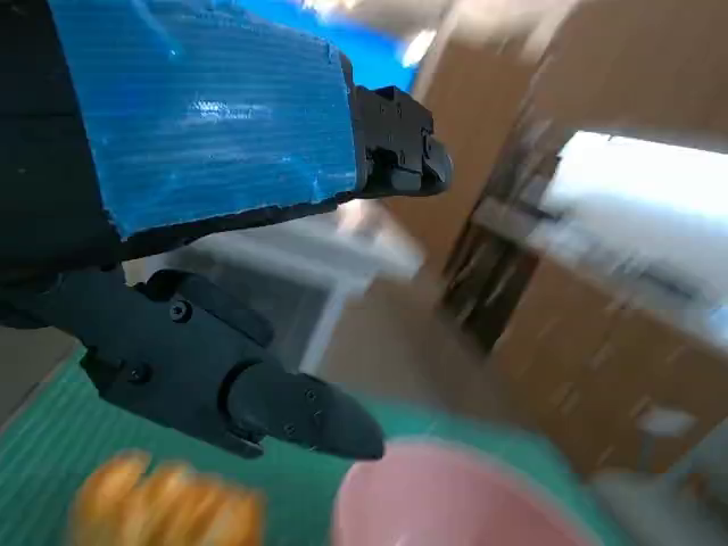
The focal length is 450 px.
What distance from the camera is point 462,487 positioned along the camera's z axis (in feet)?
1.108

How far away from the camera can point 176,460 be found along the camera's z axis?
1.129 feet

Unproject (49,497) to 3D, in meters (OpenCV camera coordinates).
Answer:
(-0.197, 0.140, 0.278)

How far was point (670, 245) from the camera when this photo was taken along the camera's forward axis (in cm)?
226.3

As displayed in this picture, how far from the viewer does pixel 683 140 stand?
2.219m

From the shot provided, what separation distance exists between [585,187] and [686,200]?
68.4cm

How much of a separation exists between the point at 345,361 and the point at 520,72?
2.669 meters

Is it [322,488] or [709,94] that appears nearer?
[322,488]

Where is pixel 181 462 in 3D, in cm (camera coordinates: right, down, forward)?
(-14.1, 14.5, 34.5)

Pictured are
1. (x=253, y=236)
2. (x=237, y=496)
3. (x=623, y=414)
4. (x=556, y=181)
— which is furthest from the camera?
(x=556, y=181)

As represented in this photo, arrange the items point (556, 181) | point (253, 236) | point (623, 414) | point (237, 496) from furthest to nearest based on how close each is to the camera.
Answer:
point (556, 181)
point (623, 414)
point (253, 236)
point (237, 496)

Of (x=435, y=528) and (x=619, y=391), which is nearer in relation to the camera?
(x=435, y=528)

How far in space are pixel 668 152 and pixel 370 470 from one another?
2.817 m

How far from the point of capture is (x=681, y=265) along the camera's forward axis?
2.183 metres

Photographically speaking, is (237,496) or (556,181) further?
(556,181)

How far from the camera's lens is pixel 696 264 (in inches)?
83.36

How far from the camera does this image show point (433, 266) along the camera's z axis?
3.782 m

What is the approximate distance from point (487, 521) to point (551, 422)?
2131mm

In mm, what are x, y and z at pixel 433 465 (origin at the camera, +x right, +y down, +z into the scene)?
(54, 143, 335)

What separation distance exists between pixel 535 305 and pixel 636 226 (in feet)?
2.293

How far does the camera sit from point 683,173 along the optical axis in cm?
231.2

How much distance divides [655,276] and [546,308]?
560 mm

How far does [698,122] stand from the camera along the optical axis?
215.6 cm
